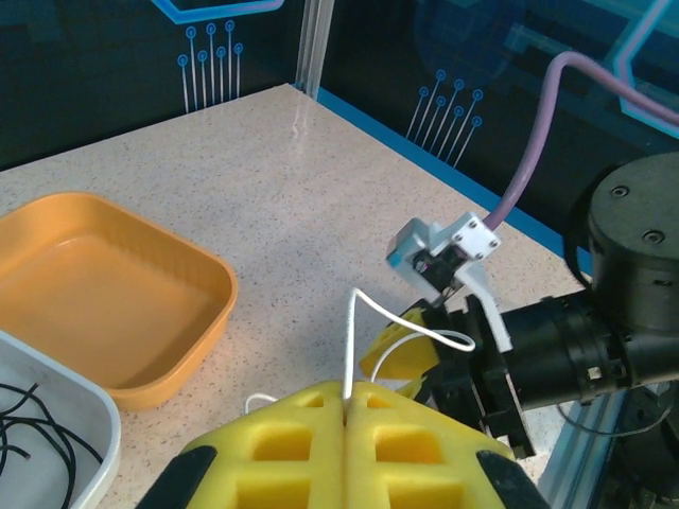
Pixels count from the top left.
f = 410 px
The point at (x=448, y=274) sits 21.0 centimeters from the camera.
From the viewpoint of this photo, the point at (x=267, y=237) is 54.1 centimeters away.
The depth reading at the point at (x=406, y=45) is 70.9 centimeters.
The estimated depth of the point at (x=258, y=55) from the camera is 74.8 centimeters.
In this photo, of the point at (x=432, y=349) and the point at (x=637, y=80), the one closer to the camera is the point at (x=432, y=349).
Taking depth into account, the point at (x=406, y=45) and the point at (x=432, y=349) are 60.4 centimeters apart.
